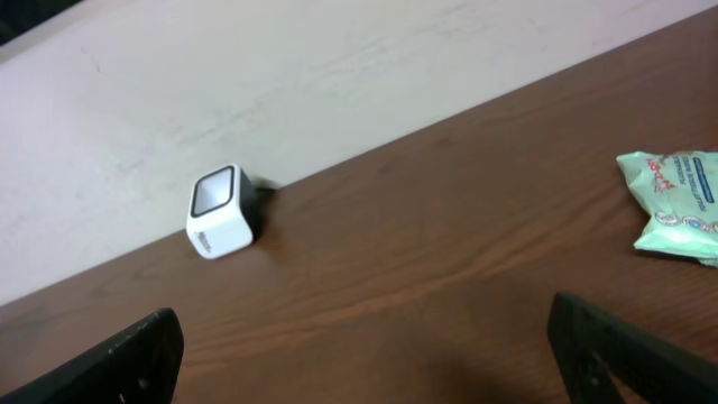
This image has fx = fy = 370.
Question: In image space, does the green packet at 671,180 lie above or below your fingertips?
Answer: Above.

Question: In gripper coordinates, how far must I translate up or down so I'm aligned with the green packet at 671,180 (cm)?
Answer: 2.9 down

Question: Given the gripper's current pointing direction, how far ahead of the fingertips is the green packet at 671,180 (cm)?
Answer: 18.6

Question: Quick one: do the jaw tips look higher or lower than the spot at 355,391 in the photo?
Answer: Higher.

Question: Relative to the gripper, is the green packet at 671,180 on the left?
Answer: No.

